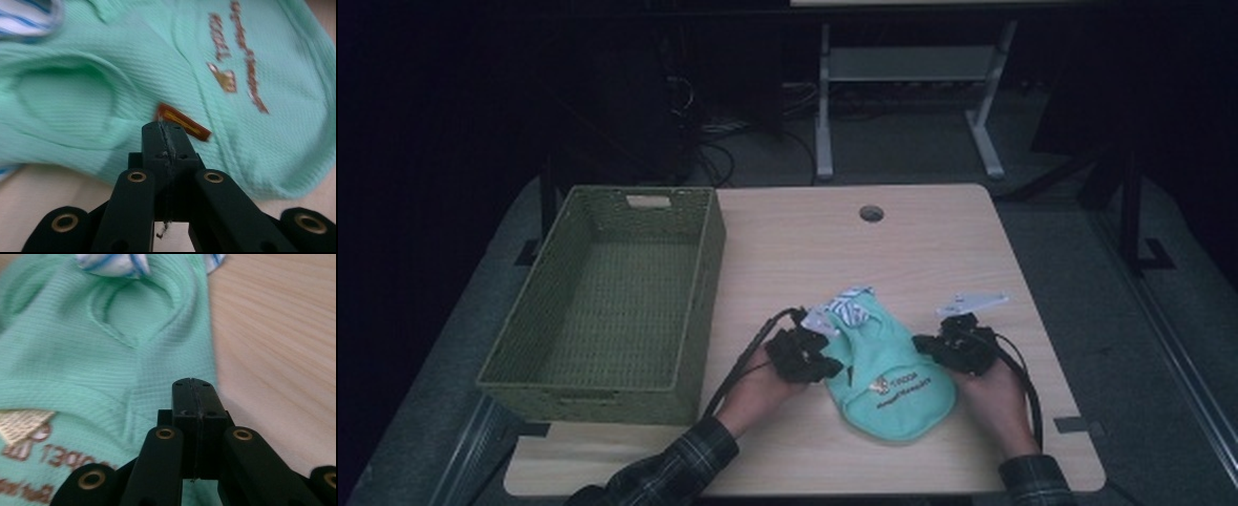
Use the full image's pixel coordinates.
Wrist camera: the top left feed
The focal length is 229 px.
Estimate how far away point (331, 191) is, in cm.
13.4
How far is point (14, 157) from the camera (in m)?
0.092
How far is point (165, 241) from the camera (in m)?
0.095
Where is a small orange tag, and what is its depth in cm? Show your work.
Pixel: (183, 120)
Edge pixels: (157, 109), (210, 135)
Apparent size = sqrt((210 - 157)^2 + (135 - 109)^2) = 59 px
Physical size: about 2.8 cm
Depth = focal length * physical size / apparent size = 229 * 2.8 / 59 = 10.9 cm
